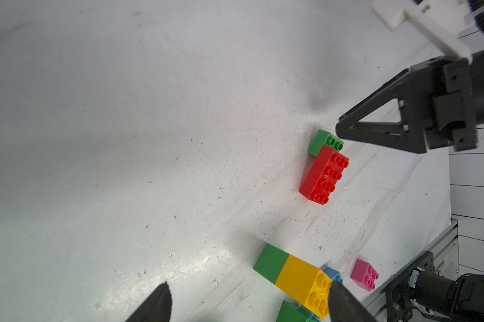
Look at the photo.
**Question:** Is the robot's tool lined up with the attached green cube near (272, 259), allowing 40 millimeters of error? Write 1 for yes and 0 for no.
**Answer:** 0

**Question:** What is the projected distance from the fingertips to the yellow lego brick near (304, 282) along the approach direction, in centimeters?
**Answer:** 6.6 centimeters

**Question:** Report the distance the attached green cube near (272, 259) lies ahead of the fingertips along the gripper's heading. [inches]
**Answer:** 4.0 inches

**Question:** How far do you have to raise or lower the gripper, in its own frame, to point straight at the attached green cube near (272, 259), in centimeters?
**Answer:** Down: 9.6 centimeters

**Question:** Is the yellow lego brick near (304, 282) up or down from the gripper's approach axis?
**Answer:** Down

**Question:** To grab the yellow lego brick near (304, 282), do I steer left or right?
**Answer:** Right

